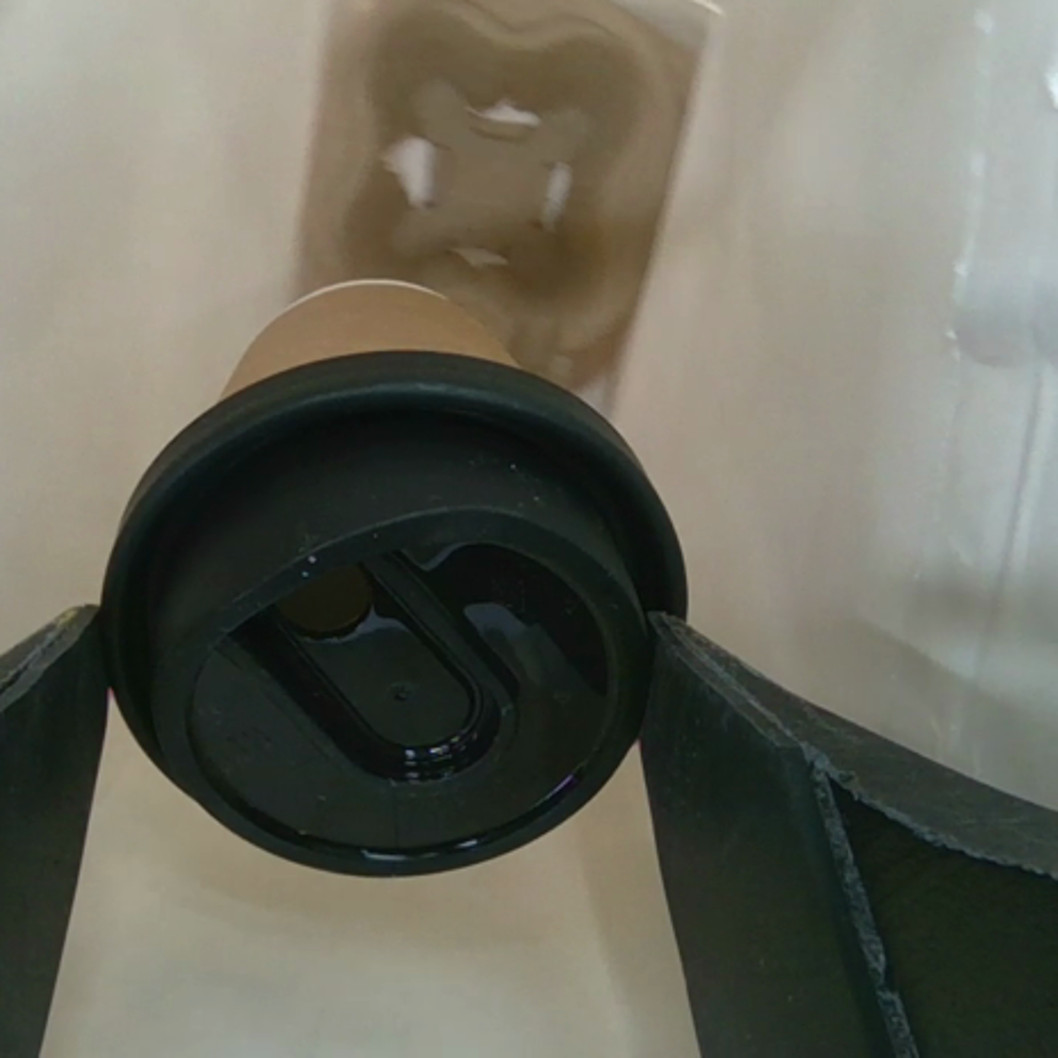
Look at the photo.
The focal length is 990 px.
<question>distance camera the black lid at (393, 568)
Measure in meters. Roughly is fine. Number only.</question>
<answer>0.12</answer>
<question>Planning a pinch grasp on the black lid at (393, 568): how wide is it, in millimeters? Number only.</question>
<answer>74</answer>
